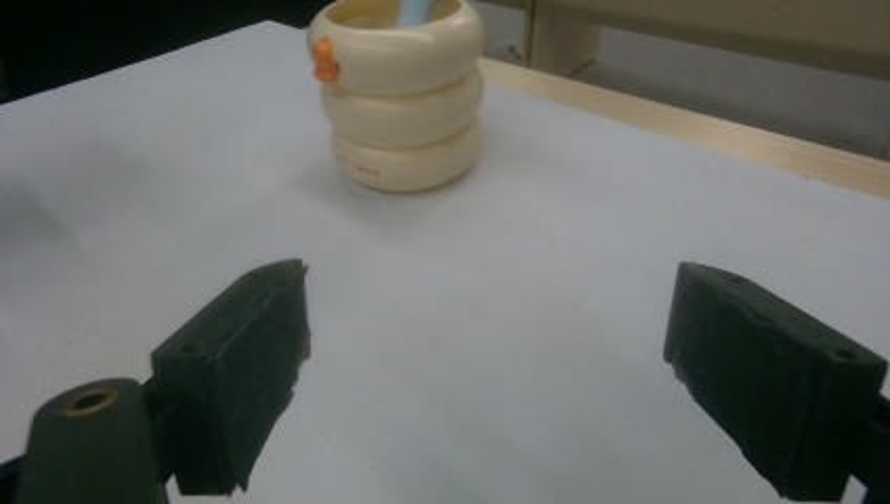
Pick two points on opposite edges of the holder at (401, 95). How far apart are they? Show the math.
True size ≈ 9.5 cm
Edges: (322, 95), (481, 95)
Size in the image = 481 - 322 = 159 px
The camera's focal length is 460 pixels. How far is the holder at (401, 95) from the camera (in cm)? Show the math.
Depth = focal length * true size / size in the image = 460 * 9.5 / 159 = 27.5 cm
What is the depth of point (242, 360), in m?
0.069
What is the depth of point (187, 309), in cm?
23.4
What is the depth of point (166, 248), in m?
0.268
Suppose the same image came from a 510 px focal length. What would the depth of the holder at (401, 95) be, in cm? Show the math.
Depth = focal length * true size / size in the image = 510 * 9.5 / 159 = 30.5 cm
